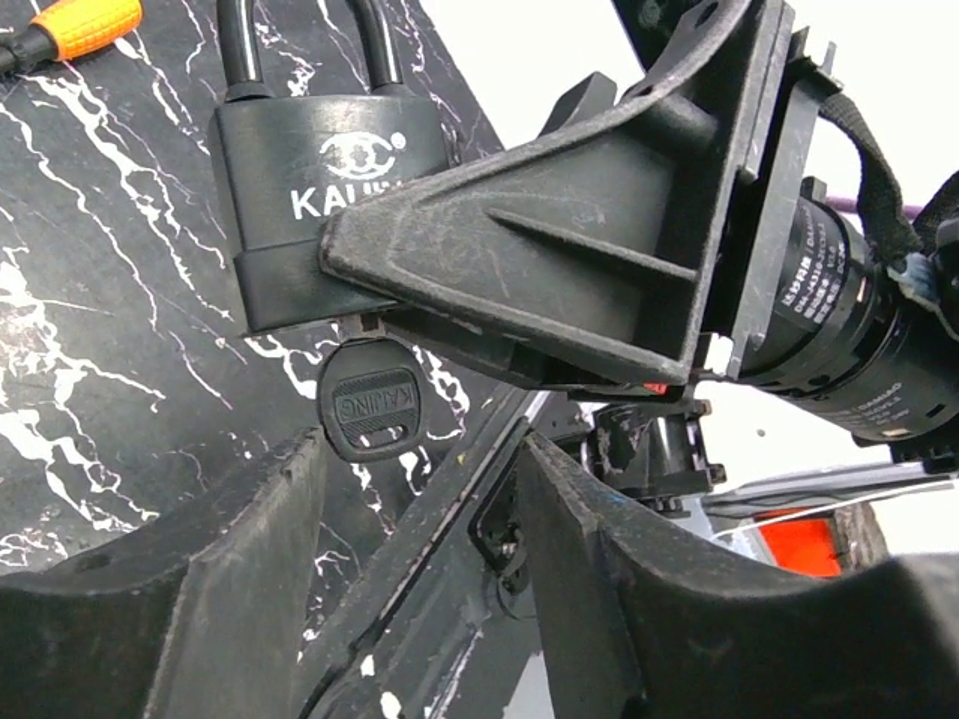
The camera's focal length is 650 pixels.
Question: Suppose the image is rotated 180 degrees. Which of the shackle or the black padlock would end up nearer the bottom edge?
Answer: the shackle

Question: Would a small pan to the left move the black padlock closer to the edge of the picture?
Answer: no

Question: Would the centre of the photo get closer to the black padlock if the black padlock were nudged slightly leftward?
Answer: no

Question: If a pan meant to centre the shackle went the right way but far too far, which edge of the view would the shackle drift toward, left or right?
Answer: right

